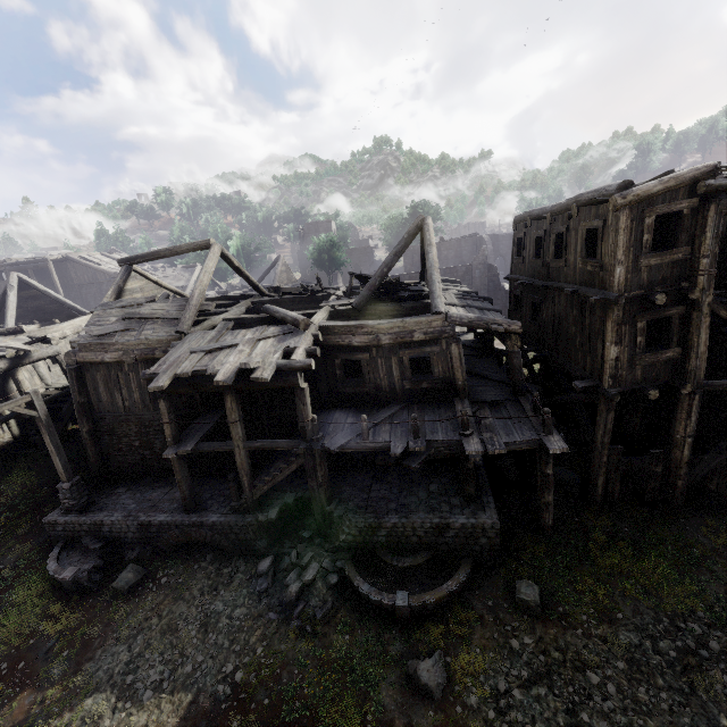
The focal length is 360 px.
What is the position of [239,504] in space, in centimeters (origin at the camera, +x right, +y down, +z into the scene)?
(-419, 476, 1224)

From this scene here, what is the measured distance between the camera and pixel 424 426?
11508 millimetres

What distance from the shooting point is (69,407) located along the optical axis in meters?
19.1

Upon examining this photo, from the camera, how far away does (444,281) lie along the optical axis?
870 inches

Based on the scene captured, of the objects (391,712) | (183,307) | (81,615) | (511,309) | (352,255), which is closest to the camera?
(391,712)

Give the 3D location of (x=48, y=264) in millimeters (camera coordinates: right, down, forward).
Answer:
(-31408, -9904, 36219)

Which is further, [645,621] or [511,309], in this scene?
[511,309]

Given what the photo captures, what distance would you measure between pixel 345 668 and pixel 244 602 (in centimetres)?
363

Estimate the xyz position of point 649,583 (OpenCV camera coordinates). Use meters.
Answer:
(7.50, 5.77, 9.54)

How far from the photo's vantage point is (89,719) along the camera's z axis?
8.84 meters

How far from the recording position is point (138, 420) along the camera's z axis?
14.4m

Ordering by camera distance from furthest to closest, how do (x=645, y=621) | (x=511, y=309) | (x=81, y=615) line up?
1. (x=511, y=309)
2. (x=81, y=615)
3. (x=645, y=621)

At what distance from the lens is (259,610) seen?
1066 centimetres

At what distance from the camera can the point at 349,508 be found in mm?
11898

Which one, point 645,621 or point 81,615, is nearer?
point 645,621

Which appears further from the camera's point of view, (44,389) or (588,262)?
(44,389)

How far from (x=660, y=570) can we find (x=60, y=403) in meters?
26.4

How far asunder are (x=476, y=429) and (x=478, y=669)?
5782 mm

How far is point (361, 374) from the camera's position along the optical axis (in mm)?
22969

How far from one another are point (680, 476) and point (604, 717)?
23.5 feet

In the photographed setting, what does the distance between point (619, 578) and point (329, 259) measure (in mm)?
44718

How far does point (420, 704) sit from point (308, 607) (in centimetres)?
365

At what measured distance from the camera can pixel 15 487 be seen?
15.7 meters
